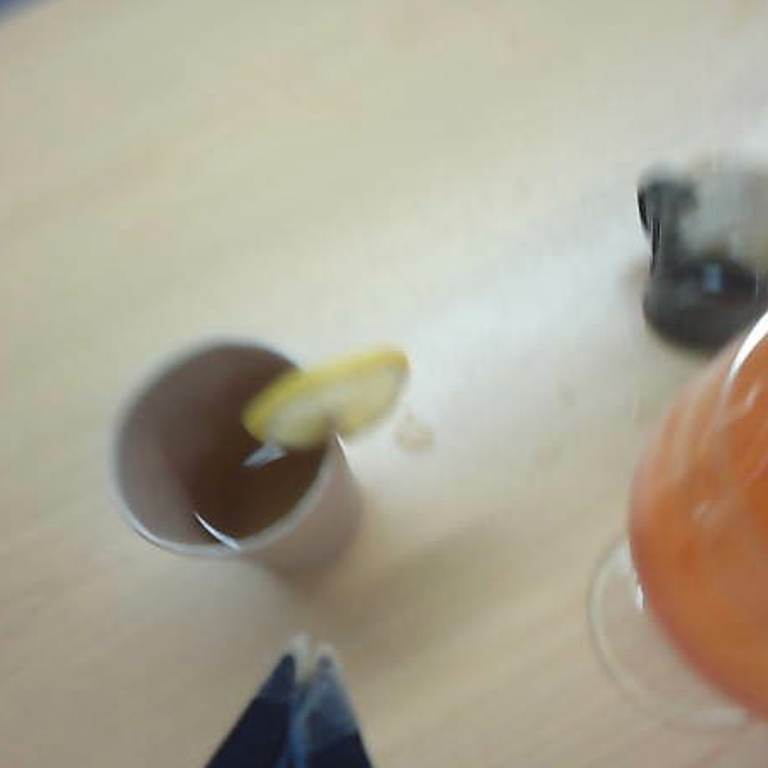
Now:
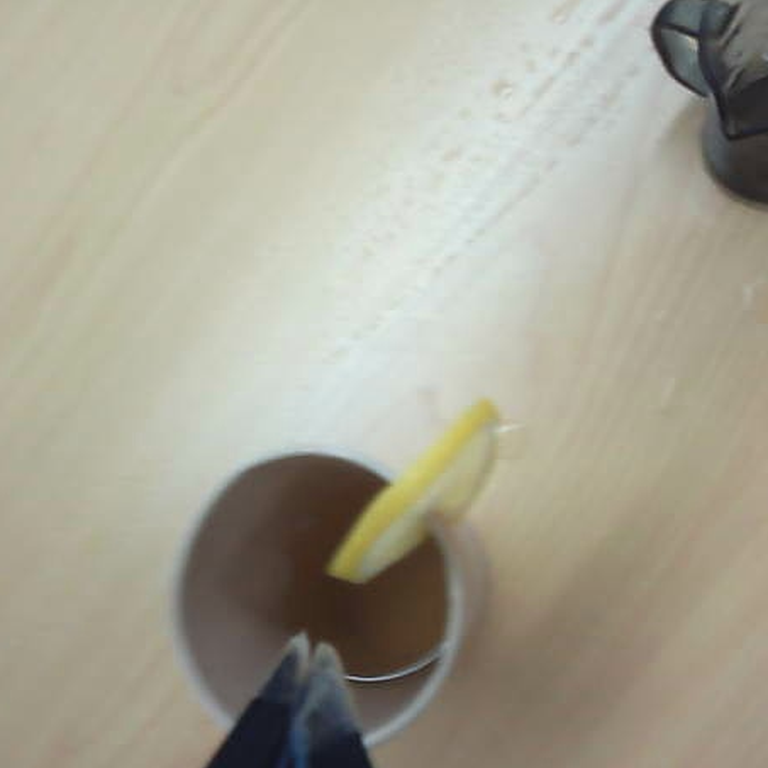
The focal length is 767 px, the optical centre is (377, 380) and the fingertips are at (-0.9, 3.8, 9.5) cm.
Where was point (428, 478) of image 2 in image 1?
[339, 376]
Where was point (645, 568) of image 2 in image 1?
[473, 566]
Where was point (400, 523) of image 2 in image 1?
[307, 404]
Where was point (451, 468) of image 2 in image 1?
[358, 381]
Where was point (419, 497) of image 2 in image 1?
[327, 389]
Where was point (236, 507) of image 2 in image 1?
[195, 374]
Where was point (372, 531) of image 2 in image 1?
[284, 398]
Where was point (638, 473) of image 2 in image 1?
[499, 496]
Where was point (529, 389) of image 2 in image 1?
[446, 404]
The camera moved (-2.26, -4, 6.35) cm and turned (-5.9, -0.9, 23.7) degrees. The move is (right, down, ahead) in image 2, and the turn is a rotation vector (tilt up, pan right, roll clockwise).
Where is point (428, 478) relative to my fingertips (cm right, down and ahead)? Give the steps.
Match in image 1: (339, 376)
Lens distortion: small
With the camera's turn undone = (339, 376) rotated by (5.9, 0.9, -23.7) degrees = (336, 312)
Parallax in y = 312 - 478 = -166 px
Pixels from centre = 312 - 380 = -68 px
Depth = (focal length * move down - pixels from centre * move ahead) / parallax = (767 * (-4) - (-68) * 6.35) / (-166) = (-3068 - (-431.8)) / (-166) = -2636.2 / (-166) = 15.9 cm
Right of the camera = (x - centre x) * depth / focal length = (428 - 377) * 15.9 / 767 = 1.1 cm
Down from the camera = (y - centre y) * depth / focal length = (478 - 380) * 15.9 / 767 = 2.0 cm
Offset = (right, down, depth) - fingertips = (1.1, 2.0, 15.9) - (-0.9, 3.8, 9.5) = (2.0, -1.8, 6.4) cm
Would the fingertips close on that exact spot? no
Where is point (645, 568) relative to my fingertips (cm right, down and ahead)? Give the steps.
Match in image 1: (473, 566)
Lens distortion: small
With the camera's turn undone = (473, 566) rotated by (5.9, 0.9, -23.7) degrees = (533, 431)
Parallax in y = 431 - 568 = -137 px
Pixels from centre = 431 - 380 = 51 px
Depth = (focal length * move down - pixels from centre * move ahead) / parallax = (767 * (-4) - 51 * 6.35) / (-137) = (-3068 - 323.85) / (-137) = -3391.85 / (-137) = 24.8 cm
Right of the camera = (x - centre x) * depth / focal length = (645 - 377) * 24.8 / 767 = 8.7 cm
Down from the camera = (y - centre y) * depth / focal length = (568 - 380) * 24.8 / 767 = 6.1 cm
Offset = (right, down, depth) - fingertips = (8.7, 6.1, 24.8) - (-0.9, 3.8, 9.5) = (9.6, 2.3, 15.3) cm
Would the fingertips close on that exact spot? no
